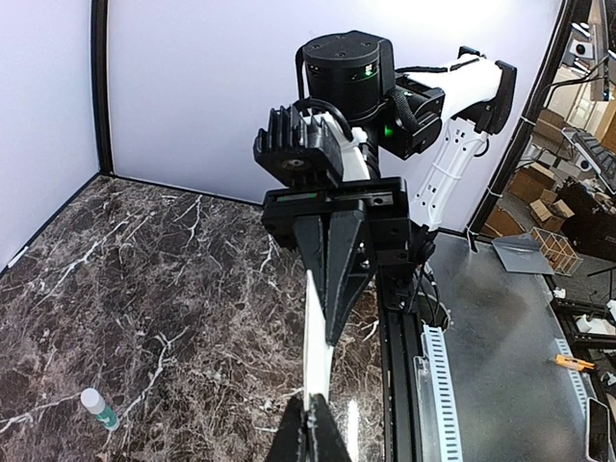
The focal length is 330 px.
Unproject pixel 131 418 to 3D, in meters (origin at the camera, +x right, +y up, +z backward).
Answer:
(-0.220, -0.242, -0.346)

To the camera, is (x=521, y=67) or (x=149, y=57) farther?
(x=149, y=57)

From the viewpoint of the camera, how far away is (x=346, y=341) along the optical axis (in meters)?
0.514

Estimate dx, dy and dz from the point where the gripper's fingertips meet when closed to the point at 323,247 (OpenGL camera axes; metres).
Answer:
(0.012, 0.045, -0.111)

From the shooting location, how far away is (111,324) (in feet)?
1.459

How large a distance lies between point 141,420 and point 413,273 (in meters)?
0.533

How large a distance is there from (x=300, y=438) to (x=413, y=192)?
776mm

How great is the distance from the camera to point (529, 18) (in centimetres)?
47.7

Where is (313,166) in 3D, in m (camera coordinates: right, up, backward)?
(0.007, 0.034, -0.168)

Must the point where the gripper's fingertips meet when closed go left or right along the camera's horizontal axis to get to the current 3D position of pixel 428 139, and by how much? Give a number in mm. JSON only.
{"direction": "right", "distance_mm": 121}

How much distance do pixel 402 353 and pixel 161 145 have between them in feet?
2.383

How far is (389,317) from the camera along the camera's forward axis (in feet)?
1.859

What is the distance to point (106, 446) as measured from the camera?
1.002 ft

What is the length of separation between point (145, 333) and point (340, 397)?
305 millimetres

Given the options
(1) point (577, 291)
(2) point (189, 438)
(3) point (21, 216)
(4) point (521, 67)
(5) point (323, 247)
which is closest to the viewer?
(5) point (323, 247)

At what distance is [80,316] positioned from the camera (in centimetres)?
44.0

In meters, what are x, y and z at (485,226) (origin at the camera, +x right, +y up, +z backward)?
(0.554, 0.017, -0.883)

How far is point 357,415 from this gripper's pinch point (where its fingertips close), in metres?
0.390

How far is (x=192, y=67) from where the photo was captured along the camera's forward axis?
64.7 centimetres

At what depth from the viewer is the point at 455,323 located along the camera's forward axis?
575mm

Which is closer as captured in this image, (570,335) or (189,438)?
(189,438)

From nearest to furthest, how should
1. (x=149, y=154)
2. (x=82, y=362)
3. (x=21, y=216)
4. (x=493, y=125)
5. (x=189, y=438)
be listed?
(x=189, y=438) < (x=82, y=362) < (x=493, y=125) < (x=21, y=216) < (x=149, y=154)

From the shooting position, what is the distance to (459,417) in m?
0.421

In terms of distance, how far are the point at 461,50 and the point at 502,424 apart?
1.959ft

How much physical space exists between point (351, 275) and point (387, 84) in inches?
6.31

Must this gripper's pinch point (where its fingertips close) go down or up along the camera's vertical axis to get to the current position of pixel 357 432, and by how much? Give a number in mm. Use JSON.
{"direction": "down", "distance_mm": 221}

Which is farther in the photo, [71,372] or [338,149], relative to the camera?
[71,372]
